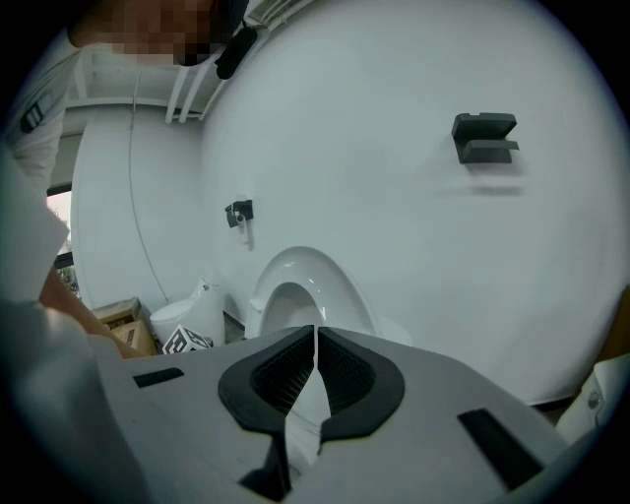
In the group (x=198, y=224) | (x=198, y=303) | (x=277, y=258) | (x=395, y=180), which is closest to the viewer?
(x=277, y=258)

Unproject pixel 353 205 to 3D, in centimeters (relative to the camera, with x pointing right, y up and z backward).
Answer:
(12.2, 16.4, -47.0)

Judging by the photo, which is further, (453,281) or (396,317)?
(396,317)

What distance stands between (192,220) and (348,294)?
1821 millimetres

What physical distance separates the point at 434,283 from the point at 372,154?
434 mm

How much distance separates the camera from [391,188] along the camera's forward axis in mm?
392

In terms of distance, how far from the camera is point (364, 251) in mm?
477

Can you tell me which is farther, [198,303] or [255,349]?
[198,303]

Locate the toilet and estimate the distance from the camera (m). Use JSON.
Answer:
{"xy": [300, 291], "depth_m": 0.271}

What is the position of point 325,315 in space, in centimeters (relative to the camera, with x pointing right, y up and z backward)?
(1.2, -9.2, -21.5)

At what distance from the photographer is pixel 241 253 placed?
0.971 m

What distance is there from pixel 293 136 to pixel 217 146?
103.0 cm

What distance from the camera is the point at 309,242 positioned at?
1.992 feet

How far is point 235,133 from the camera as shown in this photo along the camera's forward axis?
0.813 metres

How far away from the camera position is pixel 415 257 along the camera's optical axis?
386 mm

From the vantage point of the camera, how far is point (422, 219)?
0.358 meters

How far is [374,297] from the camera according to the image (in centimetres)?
48.2

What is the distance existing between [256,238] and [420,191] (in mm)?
813
